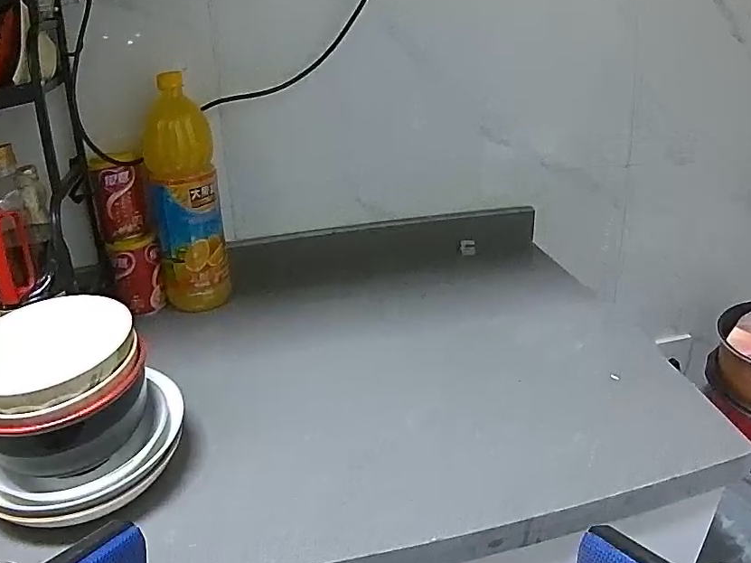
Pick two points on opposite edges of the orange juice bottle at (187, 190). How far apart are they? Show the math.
Physical size ~ 7.3 cm
Edge pixels: (150, 195), (216, 187)
Apparent size = sqrt((216 - 150)**2 + (195 - 187)**2) = 66 px
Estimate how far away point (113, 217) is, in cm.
70.1
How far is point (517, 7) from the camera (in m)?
0.734
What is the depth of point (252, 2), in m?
0.669
